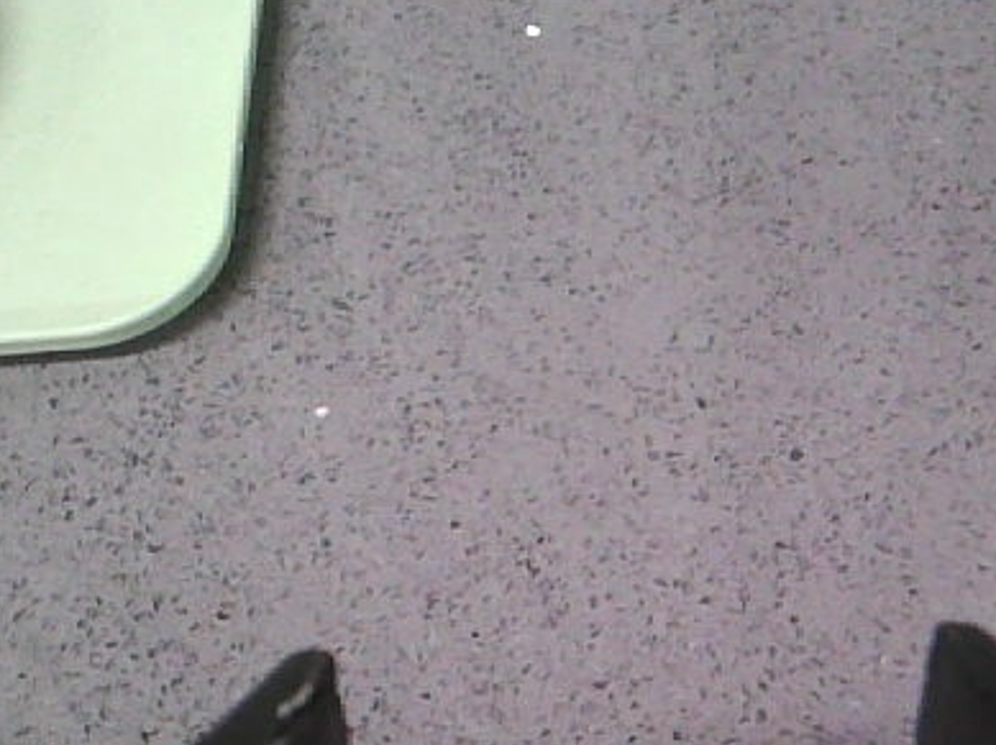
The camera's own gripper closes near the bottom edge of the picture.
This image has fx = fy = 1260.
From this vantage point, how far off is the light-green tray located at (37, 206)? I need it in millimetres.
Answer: ~353 mm
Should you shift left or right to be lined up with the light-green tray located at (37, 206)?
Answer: left
